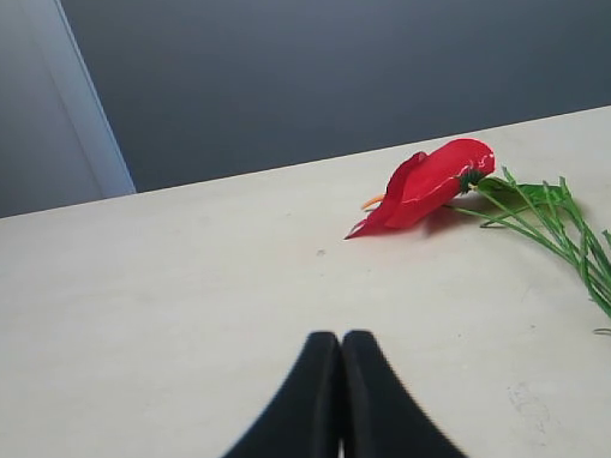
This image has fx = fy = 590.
Quick one: depth of point <251, 449> (inches)? Format: JSON
=> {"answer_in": 3.0}
How far does point <553, 391> lie from the point of view of this shot (inches)? Format: JSON
=> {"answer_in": 13.9}
Taking 26 inches as the threshold, is point <436, 110> beyond it from the camera? Format: JSON
=> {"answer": true}
Which one is closer up, point <325, 102> or the red flower at pixel <432, 181>? Format: JSON
=> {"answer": "red flower at pixel <432, 181>"}
